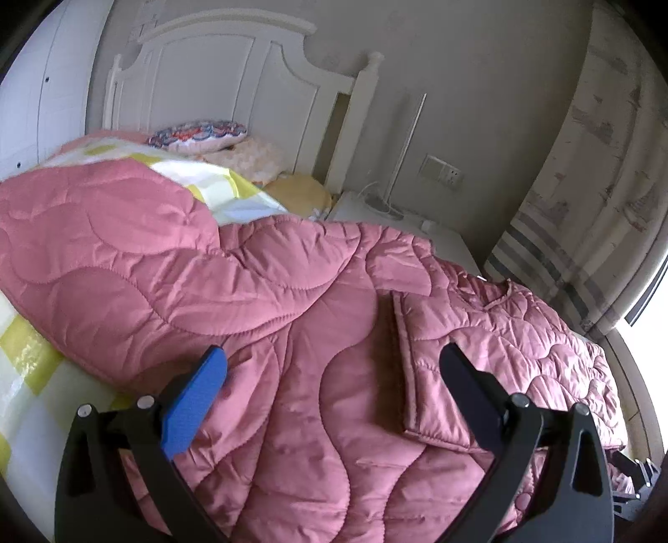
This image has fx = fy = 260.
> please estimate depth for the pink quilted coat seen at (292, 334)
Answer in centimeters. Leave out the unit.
16
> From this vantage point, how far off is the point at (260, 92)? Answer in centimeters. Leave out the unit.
86
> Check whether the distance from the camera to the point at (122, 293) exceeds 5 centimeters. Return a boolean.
true
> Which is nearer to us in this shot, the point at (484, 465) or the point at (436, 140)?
point at (484, 465)
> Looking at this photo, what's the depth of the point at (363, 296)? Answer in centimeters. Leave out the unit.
21
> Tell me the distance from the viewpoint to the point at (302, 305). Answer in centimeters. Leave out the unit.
18
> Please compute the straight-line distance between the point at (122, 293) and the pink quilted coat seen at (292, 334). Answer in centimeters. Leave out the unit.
11
